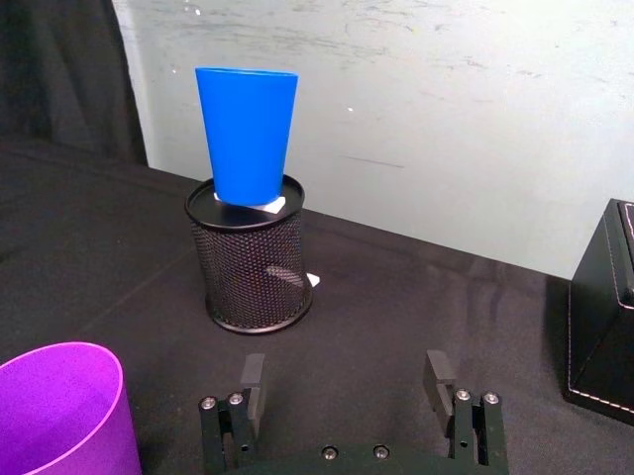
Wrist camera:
What's the straight distance from the spot at <48, 372> over to the spot at <365, 436>, in millimeters? ~170 millimetres
Depth reading at the spot at <311, 116>, in millimeters? Maybe 735 millimetres.
Which one is more in the foreground, the spot at <300, 96> or the spot at <48, 372>? The spot at <48, 372> is in front.
What's the distance from my viewpoint to the spot at <365, 436>, in millimeters? The spot at <365, 436> sits about 228 millimetres away.
what depth is the spot at <331, 413> at
Measure in millimeters. Roughly 241 millimetres from the viewpoint.
Less than 430 millimetres between the lens and the spot at <387, 412>? Write 1 for yes and 0 for no. 1
